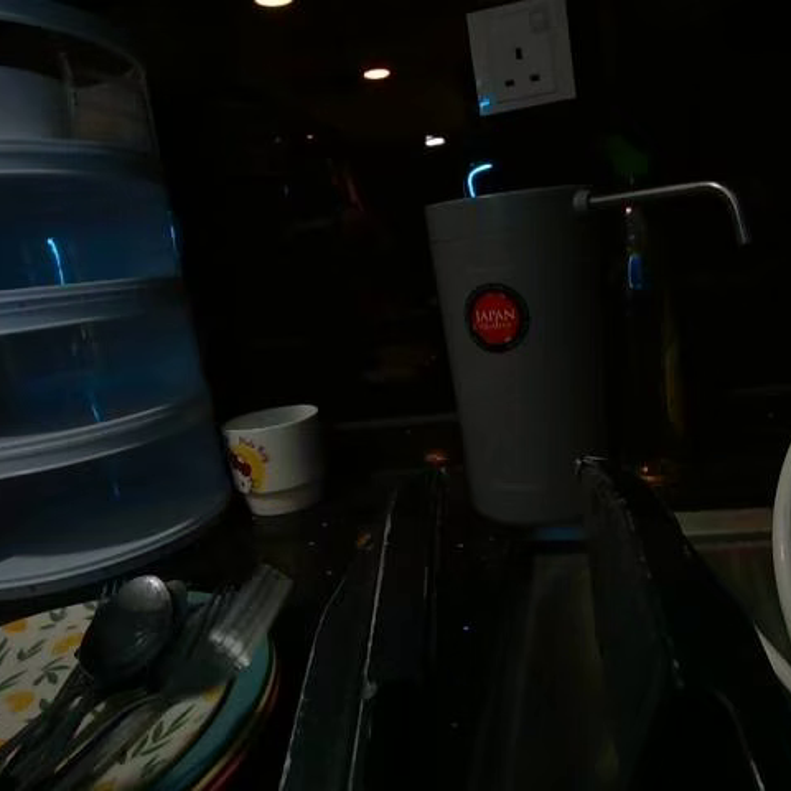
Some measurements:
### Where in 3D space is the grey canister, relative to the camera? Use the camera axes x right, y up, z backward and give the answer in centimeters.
(3.9, 7.8, -44.6)

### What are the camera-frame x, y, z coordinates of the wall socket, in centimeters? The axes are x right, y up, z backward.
(5.1, 27.1, -54.5)

